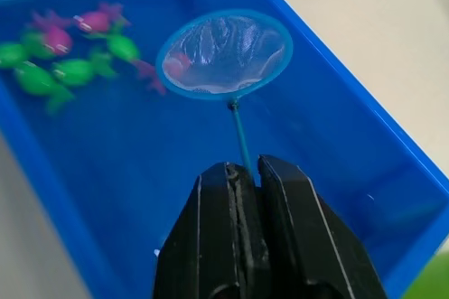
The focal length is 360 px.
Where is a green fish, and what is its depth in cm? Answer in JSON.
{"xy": [34, 79], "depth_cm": 21.9}
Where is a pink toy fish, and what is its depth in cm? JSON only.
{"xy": [58, 42], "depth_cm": 23.5}
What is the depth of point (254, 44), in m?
0.196
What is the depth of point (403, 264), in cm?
18.1
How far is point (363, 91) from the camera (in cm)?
22.9
